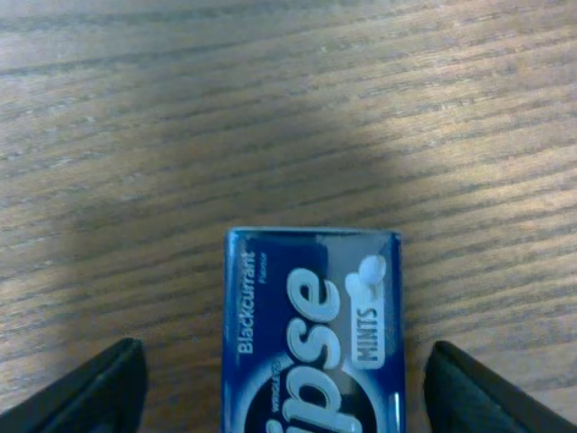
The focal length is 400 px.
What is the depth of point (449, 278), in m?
0.108
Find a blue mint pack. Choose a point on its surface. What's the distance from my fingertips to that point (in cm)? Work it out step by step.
Where the fingertips would meet: at (279, 361), depth: about 9.5 cm
Blue mint pack: at (313, 356), depth: about 8.0 cm
Forward = object depth - fingertip depth = 8.0 - 9.5 = -1.5 cm
Right of the fingertips: about 0.7 cm
Down from the fingertips: about -0.6 cm
Total distance = sqrt(forward^2 + right^2 + down^2) = sqrt((-1.5)^2 + 0.7^2 + (-0.6)^2) = 1.8 cm
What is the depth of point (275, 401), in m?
0.079
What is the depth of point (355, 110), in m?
0.115
